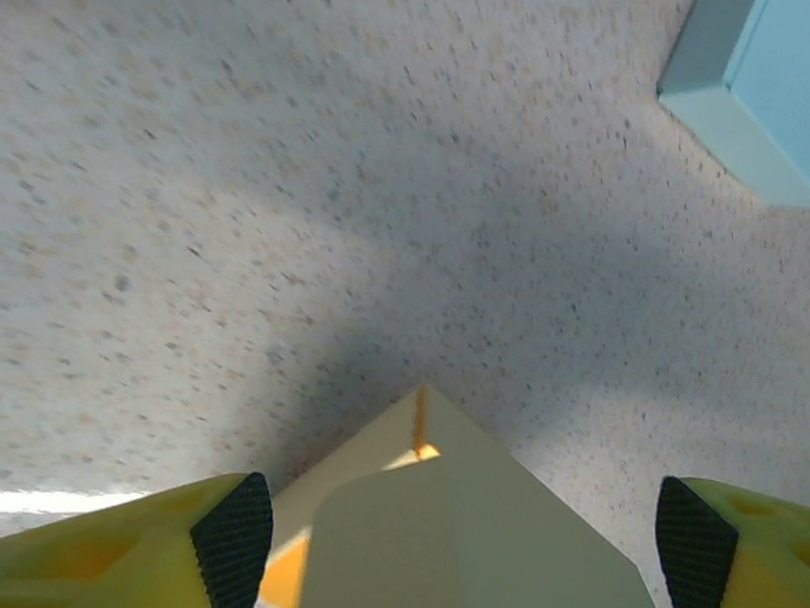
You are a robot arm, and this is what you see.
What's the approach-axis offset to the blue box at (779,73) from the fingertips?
The blue box at (779,73): 0.253 m.
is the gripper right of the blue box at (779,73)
no
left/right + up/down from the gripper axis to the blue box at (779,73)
Move the gripper 0.168 m right and 0.047 m up.
